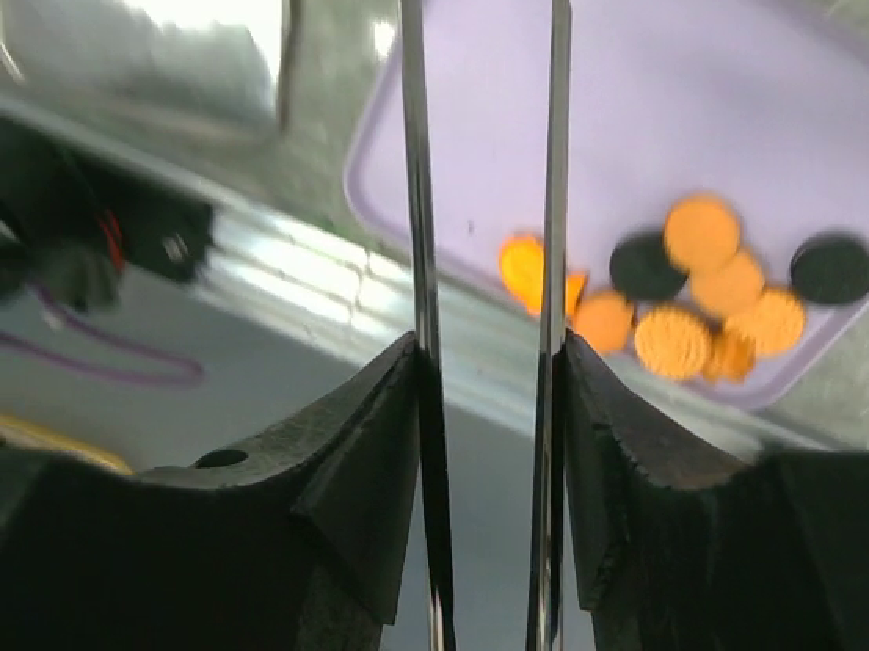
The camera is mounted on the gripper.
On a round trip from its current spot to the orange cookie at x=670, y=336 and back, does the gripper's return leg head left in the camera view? Yes.
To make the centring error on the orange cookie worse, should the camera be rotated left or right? Left.
